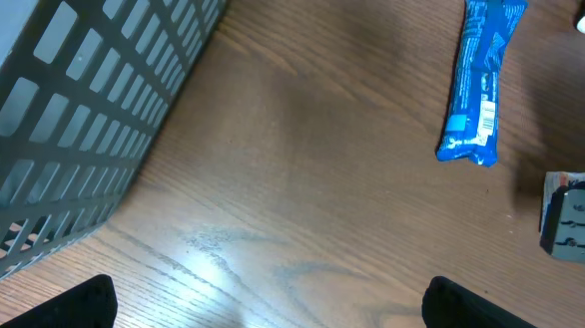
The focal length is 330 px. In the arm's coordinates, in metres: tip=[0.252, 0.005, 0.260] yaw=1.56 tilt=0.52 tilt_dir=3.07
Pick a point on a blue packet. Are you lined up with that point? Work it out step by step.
Blue packet: pixel (492, 15)
Where the gripper would land: (258, 224)
Gap right in the image ≈ 0.256 m
Gap up in the image ≈ 0.234 m
Image right, in the arm's axes = (cos(yaw), sin(yaw)) = (cos(1.56), sin(1.56)) = (0.011, 1.000)
Image up, in the arm's axes = (-sin(yaw), cos(yaw)) = (-1.000, 0.011)
Move = gap right · image right + gap up · image up = 0.256 · (0.011, 1.000) + 0.234 · (-1.000, 0.011) = (-0.231, 0.259) m
Target = tip + move = (0.252, 0.005) + (-0.231, 0.259) = (0.021, 0.264) m
Length of the move = √((-0.231)² + 0.259²) = 0.347 m
Lined up (within 0.02 m)? 0.347 ≥ 0.02, so no
